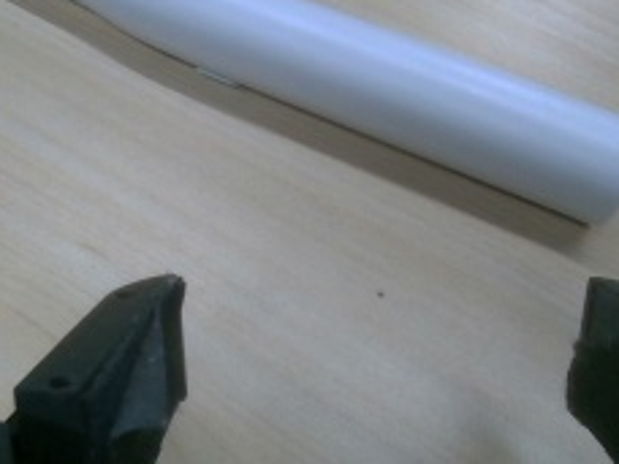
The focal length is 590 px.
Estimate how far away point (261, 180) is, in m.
0.153
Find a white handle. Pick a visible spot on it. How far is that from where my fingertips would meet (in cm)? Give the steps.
Where the fingertips would meet: at (371, 305), depth ≈ 11.2 cm
White handle: at (503, 128), depth ≈ 14.1 cm
Ahead = object depth - fingertip depth = 14.1 - 11.2 = 2.9 cm
Right of the fingertips ≈ 3.4 cm
Down from the fingertips ≈ -4.1 cm
Total distance = √(ahead² + right² + down²) = √(2.9² + 3.4² + (-4.1)²) = 6.1 cm
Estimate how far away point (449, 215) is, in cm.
15.2
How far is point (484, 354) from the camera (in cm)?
13.6
